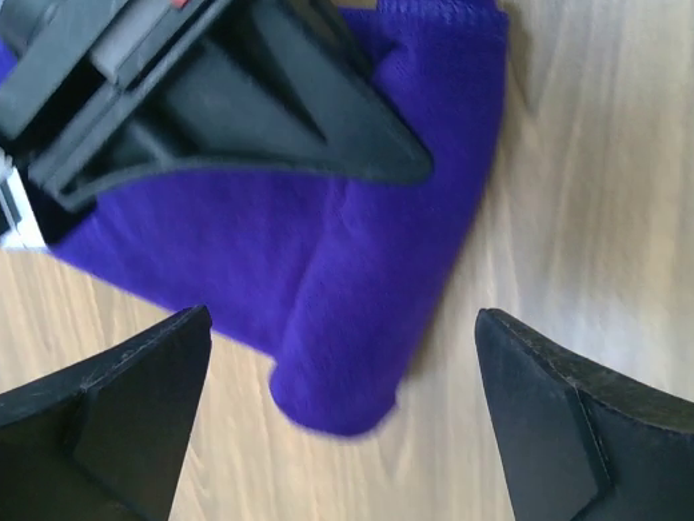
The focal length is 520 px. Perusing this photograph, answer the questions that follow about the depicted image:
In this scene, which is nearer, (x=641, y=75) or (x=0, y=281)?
(x=641, y=75)

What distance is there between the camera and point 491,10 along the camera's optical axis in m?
0.16

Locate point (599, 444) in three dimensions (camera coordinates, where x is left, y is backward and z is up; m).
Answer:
(-0.037, -0.075, -0.027)

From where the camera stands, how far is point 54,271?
38.6cm

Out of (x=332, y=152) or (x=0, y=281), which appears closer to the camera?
(x=332, y=152)

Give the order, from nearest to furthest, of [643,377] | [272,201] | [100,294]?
1. [643,377]
2. [272,201]
3. [100,294]

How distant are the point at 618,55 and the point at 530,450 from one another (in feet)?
0.39

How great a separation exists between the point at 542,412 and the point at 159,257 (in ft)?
0.82

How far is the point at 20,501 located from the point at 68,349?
37.7 centimetres

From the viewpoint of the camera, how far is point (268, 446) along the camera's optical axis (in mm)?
298

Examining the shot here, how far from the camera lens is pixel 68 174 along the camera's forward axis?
0.16 meters

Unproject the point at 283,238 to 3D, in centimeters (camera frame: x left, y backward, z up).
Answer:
(2.9, -24.1, 1.0)

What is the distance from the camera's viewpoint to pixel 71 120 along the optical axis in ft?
0.52

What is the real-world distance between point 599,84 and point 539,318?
8.2cm

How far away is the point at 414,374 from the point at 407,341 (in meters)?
0.03

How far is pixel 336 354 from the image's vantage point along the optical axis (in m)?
0.20

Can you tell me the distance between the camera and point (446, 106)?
16.3cm

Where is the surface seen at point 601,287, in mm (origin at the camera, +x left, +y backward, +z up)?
(-86, -174, -9)

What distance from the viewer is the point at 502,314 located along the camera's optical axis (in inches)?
5.26

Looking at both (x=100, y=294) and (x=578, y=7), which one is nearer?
(x=578, y=7)

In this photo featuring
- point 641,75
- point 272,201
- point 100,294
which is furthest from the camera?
point 100,294

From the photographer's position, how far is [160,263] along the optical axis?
0.30 meters

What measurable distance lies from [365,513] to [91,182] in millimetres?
206
